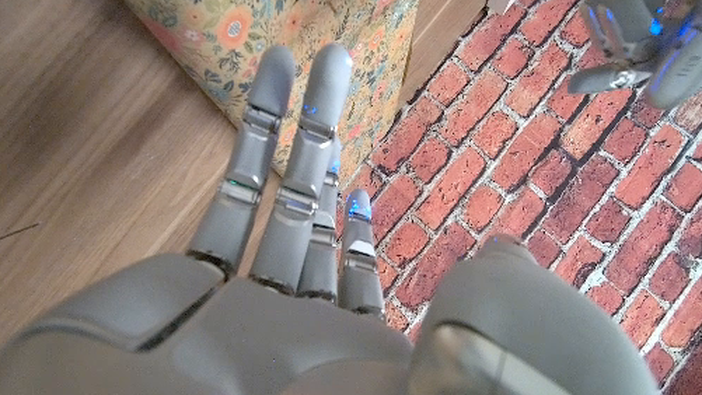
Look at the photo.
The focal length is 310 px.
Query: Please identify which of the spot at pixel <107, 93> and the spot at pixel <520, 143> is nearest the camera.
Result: The spot at pixel <107, 93>
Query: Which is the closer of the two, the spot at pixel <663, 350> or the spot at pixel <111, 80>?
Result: The spot at pixel <111, 80>
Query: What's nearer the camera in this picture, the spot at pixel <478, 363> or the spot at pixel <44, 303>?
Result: The spot at pixel <478, 363>
